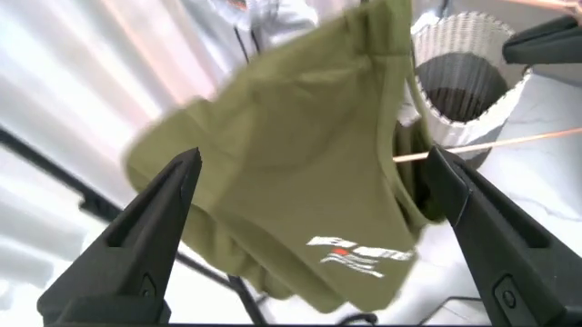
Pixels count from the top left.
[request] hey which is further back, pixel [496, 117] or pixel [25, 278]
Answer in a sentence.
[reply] It would be pixel [25, 278].
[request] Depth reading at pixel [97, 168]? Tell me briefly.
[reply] 122.8 cm.
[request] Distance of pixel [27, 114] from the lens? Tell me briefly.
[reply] Close to 98.2 cm.
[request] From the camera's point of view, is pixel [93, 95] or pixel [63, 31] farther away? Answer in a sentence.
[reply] Pixel [93, 95] sits farther back.
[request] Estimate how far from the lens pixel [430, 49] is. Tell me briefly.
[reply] About 109.9 cm.
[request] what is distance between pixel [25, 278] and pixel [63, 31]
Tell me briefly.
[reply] approx 111.6 cm
